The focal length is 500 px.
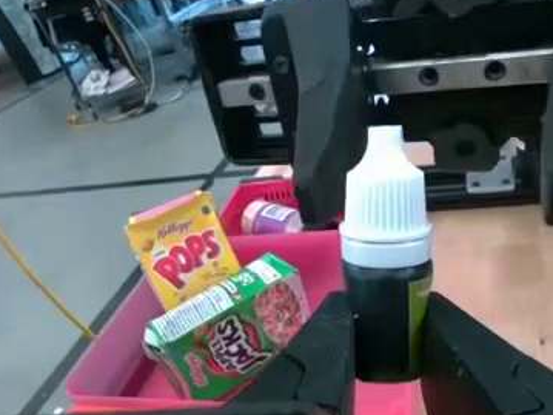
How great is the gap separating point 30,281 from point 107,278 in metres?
0.429

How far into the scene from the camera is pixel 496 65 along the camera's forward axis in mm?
145

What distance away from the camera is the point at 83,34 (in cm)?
462.8

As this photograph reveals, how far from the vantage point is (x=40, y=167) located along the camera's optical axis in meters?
3.726

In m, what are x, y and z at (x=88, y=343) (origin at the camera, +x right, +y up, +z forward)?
(-0.680, -0.498, 1.908)

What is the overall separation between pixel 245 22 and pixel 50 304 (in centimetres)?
226.0

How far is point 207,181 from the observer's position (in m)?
2.772

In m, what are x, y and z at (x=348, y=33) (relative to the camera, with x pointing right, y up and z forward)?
(0.020, 0.048, 0.138)

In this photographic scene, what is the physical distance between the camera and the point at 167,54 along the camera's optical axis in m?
4.794

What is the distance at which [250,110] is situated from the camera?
19.9 centimetres

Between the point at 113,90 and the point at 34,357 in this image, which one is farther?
the point at 113,90

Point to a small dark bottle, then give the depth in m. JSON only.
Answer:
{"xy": [385, 303], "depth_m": 0.090}

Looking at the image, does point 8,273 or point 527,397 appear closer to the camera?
point 527,397

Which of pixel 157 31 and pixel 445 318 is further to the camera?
pixel 157 31

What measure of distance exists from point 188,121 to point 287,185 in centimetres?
326.2

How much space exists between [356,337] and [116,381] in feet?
1.249

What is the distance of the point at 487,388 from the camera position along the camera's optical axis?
0.202ft

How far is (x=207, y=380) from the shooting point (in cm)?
39.3
